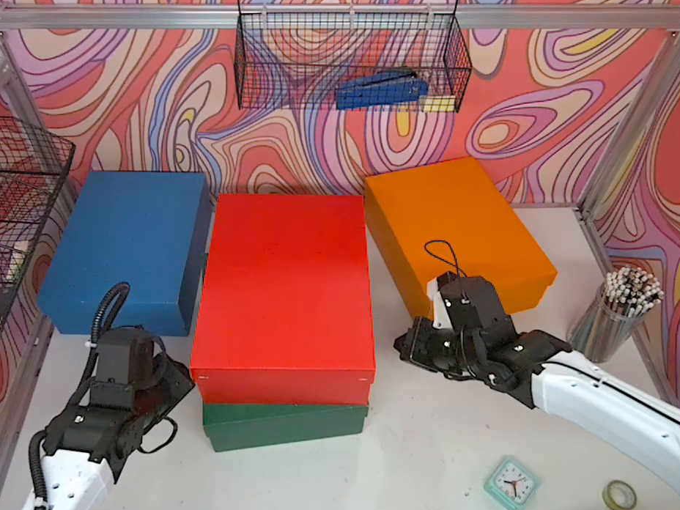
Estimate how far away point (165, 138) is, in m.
1.128
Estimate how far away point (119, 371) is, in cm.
60.1
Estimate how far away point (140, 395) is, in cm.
65.1
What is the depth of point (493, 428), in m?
0.910
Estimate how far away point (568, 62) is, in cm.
100.8
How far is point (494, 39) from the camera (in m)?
0.980
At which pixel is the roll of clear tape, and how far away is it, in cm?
(618, 497), 83.1 cm
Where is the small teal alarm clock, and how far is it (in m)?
(508, 483), 0.825 m
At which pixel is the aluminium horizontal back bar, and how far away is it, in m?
(662, 18), 0.917 m
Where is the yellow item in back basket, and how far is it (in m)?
(431, 103), 0.859 m
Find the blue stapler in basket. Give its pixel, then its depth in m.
(394, 86), 0.878 m
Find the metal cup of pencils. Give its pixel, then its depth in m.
(628, 293), 0.855 m
